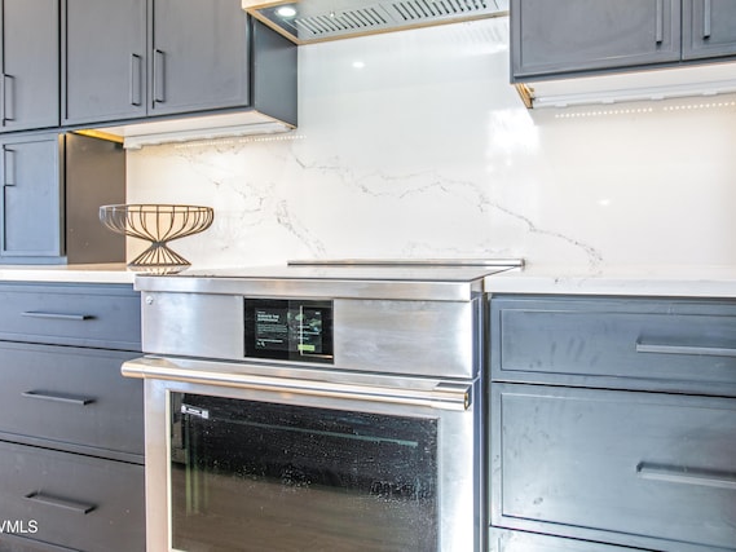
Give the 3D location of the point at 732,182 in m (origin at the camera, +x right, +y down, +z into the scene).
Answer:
(0.95, -0.24, 1.50)

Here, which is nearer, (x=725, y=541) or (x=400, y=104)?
(x=725, y=541)

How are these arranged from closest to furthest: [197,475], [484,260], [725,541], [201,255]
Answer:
[725,541] → [197,475] → [484,260] → [201,255]

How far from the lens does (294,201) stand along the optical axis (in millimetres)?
1960

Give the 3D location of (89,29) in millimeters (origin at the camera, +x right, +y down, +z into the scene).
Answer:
(-916, -813, 1858)

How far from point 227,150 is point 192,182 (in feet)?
0.62

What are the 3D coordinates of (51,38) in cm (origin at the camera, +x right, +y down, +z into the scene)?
(-107, -80, 190)

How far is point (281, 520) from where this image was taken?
4.16 ft

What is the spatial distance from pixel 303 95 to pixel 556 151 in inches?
33.7

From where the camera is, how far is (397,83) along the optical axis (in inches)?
71.7

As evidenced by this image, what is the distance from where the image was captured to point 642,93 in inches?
59.2

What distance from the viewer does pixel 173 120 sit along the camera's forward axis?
1824 mm

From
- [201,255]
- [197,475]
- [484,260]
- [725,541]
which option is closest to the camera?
[725,541]

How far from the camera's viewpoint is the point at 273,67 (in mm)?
1792

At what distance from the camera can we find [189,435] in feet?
4.46

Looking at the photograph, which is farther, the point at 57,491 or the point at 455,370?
the point at 57,491

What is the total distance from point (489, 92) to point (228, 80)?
783 mm

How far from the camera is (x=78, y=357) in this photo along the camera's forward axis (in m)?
1.55

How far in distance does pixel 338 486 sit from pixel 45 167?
1.53 m

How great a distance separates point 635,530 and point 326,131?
4.69ft

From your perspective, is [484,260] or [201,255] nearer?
[484,260]

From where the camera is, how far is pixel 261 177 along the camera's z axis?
2.01 meters

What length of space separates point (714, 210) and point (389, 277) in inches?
36.8
